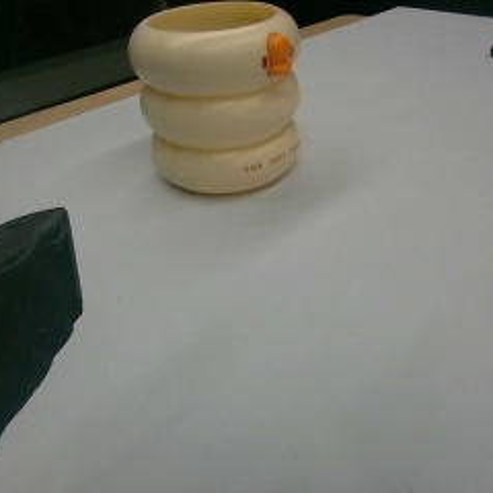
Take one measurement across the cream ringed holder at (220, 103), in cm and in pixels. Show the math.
Physical size ≈ 9.6 cm
Edges: (140, 98), (298, 98)
Apparent size = 298 - 140 = 158 px
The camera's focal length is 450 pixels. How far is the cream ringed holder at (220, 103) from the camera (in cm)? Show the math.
Distance = focal length · physical size / apparent size = 450 · 9.6 / 158 = 27.3 cm
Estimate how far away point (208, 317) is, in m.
0.208
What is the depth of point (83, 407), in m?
0.174
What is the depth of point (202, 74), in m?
0.237
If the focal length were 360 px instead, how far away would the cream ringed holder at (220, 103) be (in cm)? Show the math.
Distance = focal length · physical size / apparent size = 360 · 9.6 / 158 = 21.9 cm
